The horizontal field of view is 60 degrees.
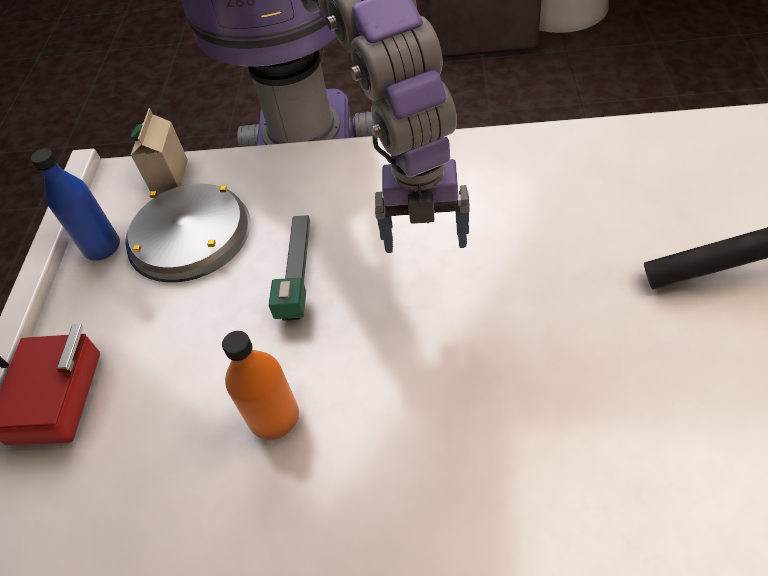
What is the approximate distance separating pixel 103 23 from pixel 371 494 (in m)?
2.725

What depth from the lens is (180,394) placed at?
40.01 inches

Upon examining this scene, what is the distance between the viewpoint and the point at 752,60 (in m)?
2.262

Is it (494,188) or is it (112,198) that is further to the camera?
(112,198)

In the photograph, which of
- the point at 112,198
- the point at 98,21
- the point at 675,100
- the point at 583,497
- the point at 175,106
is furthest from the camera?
the point at 98,21

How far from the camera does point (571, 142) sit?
49.72 inches

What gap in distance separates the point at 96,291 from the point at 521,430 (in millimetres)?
753

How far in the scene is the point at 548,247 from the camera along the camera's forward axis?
111.3cm

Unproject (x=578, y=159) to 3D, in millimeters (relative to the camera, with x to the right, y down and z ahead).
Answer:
(357, -236, 1233)

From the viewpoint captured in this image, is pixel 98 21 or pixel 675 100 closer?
pixel 675 100

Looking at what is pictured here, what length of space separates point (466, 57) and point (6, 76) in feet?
6.061

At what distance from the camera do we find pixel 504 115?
87.70 inches

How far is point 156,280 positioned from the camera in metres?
1.163

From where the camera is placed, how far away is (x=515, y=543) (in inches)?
32.70

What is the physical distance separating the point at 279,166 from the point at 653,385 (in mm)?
785

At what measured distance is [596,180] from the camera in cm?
119.5

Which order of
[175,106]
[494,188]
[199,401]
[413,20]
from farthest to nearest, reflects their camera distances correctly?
1. [175,106]
2. [494,188]
3. [199,401]
4. [413,20]

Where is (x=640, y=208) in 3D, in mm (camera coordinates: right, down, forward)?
(437, -135, 1144)

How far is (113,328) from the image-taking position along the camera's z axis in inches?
43.65

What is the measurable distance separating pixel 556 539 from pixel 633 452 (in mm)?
159

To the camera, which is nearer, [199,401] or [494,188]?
[199,401]

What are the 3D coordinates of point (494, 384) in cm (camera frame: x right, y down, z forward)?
(15.9, 13.9, 96.9)

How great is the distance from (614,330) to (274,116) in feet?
3.064
